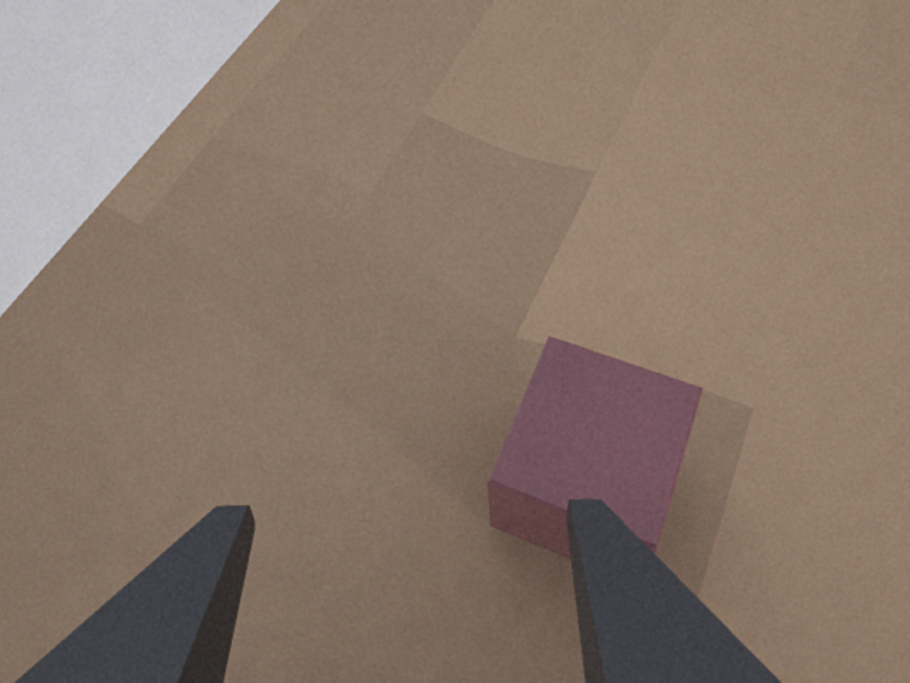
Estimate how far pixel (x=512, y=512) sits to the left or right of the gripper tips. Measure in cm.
1.9 centimeters right or so.
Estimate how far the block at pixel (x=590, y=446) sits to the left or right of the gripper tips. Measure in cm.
3.3 centimeters right or so.
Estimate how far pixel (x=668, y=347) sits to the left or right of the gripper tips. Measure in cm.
6.2 centimeters right or so.
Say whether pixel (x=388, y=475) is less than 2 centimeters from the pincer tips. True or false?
false
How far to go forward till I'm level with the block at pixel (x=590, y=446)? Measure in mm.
It's 17 millimeters.
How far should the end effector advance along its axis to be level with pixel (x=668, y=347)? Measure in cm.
Around 6.4 centimeters forward.
